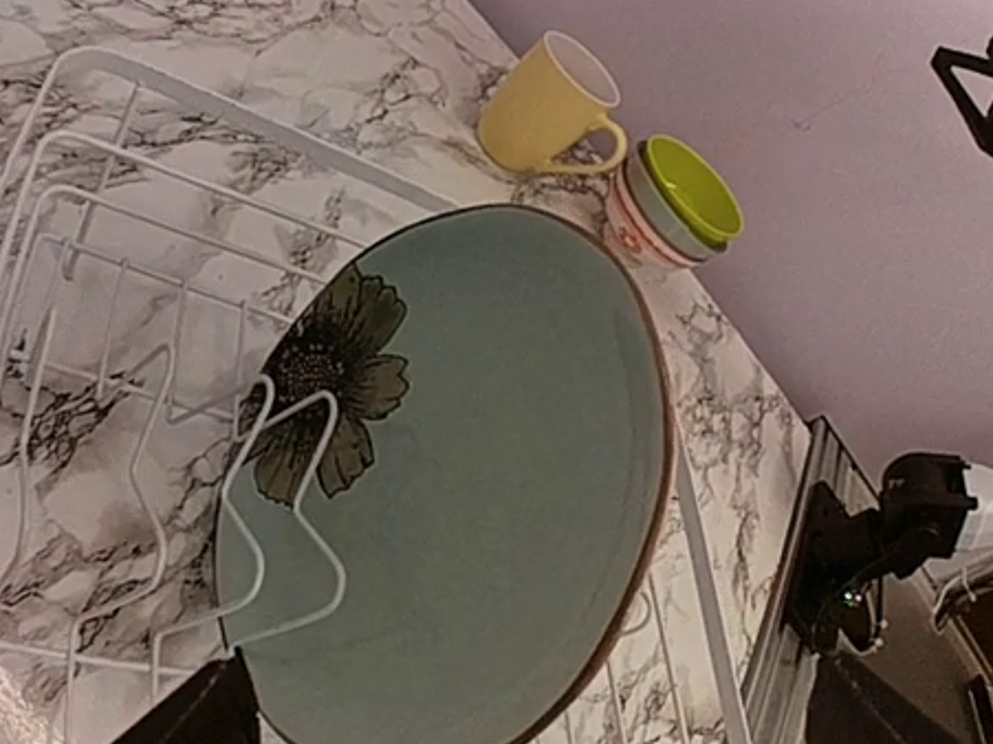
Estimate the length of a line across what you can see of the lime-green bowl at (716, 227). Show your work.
True size: about 11.2 cm
Opposite edges: (651, 140), (735, 236)
Size in the image = sqrt((735 - 651)^2 + (236 - 140)^2) = 128 px
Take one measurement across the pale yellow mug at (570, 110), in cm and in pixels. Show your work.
True size: about 11.8 cm
Opposite edges: (511, 170), (609, 72)
Size in the image = sqrt((609 - 511)^2 + (170 - 72)^2) = 139 px
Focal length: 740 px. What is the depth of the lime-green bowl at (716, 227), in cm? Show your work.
Depth = focal length * true size / size in the image = 740 * 11.2 / 128 = 64.8 cm
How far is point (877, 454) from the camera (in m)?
0.780
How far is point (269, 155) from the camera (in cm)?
42.9
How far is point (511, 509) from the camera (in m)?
0.205
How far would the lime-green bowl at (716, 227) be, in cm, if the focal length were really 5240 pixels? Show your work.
Depth = focal length * true size / size in the image = 5240 * 11.2 / 128 = 458.5 cm
